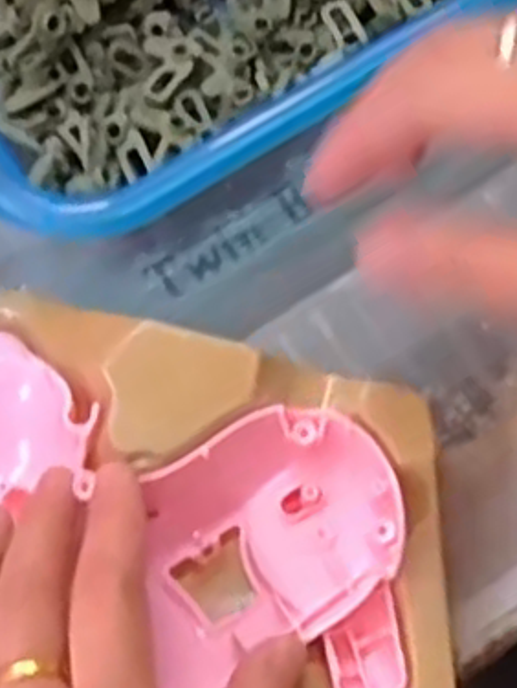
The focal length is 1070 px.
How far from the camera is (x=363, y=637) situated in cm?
32.4

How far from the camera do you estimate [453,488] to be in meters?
0.362

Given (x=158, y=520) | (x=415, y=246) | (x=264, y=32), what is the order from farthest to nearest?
(x=264, y=32), (x=158, y=520), (x=415, y=246)

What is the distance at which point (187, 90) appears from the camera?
0.372 metres

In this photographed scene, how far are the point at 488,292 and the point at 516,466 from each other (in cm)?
12.6

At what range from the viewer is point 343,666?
31.9 cm

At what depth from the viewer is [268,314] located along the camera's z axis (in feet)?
1.248

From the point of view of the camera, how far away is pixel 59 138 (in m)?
0.357

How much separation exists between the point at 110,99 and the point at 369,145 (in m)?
0.136

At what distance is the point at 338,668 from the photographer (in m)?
0.317

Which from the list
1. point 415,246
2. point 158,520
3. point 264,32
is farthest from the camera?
point 264,32

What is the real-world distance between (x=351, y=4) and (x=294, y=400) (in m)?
0.154

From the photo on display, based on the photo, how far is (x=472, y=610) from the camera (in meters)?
0.352

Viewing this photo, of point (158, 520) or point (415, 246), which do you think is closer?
point (415, 246)

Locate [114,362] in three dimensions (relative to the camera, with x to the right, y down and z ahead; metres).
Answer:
(-0.043, 0.005, 0.319)

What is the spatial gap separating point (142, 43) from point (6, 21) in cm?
5.2

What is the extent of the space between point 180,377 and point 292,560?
0.213 ft

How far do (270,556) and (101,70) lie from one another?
0.180 meters

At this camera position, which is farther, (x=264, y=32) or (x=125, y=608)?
(x=264, y=32)

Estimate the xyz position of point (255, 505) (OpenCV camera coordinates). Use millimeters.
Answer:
(-1, 49, 329)

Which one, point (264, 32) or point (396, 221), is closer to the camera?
point (396, 221)

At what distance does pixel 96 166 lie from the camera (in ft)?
1.148

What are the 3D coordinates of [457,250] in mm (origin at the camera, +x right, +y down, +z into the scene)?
(48, -23, 260)
